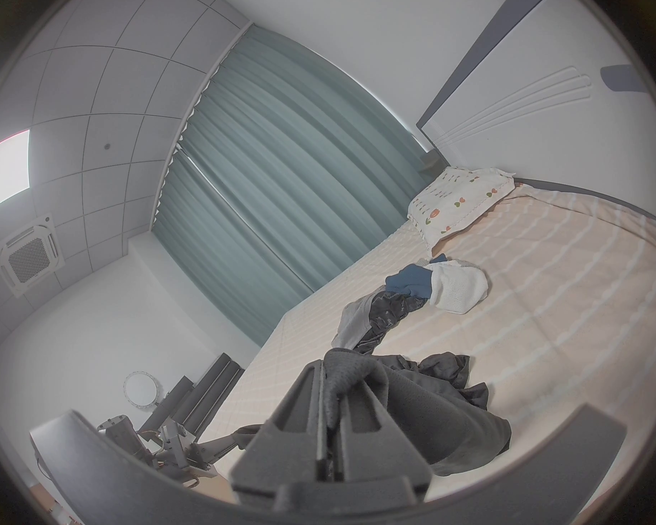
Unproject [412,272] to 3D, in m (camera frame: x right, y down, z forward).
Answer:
(0.240, 0.028, 0.499)

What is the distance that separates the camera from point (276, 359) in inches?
40.53

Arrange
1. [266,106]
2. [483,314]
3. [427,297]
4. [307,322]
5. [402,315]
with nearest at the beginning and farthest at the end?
[483,314], [427,297], [402,315], [307,322], [266,106]

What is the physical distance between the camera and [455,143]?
2.346 ft

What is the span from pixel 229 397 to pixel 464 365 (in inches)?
56.34

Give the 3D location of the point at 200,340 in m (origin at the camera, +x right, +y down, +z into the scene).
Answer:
(-1.987, 1.214, 2.386)

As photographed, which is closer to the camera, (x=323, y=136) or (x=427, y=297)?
(x=427, y=297)

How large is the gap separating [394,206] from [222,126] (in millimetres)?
1924

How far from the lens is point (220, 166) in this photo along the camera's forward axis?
1692 mm

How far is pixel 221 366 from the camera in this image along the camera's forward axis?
7.315ft

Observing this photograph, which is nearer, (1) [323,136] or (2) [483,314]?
(2) [483,314]

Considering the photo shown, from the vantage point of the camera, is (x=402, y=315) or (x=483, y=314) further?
(x=402, y=315)

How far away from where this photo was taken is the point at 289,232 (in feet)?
6.001

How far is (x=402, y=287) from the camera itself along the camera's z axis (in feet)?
1.758

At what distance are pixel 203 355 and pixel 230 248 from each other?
69.54 inches

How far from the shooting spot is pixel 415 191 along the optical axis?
142.3cm

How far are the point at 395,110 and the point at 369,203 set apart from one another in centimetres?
78.3

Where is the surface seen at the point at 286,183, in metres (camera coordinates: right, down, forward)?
(-0.382, -0.736, 1.630)

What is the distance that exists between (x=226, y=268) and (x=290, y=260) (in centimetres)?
101.0

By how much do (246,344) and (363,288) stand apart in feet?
8.658

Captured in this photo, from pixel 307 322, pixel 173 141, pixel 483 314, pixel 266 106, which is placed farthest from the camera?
pixel 173 141

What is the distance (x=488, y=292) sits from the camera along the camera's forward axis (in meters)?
0.347

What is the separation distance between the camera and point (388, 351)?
0.468 meters
